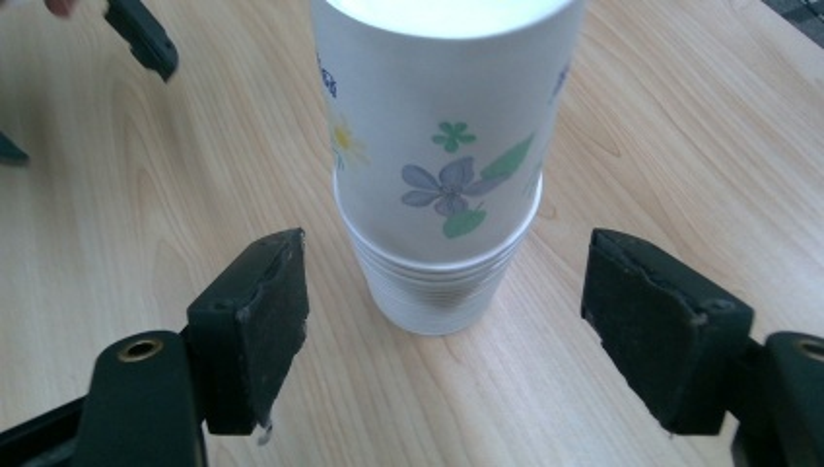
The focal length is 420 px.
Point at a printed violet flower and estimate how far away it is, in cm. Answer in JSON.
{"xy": [444, 189], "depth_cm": 10.7}
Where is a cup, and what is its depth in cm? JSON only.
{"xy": [444, 71], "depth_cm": 7.7}
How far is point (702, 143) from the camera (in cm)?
27.6
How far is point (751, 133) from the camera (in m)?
0.277
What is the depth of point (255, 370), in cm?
7.0
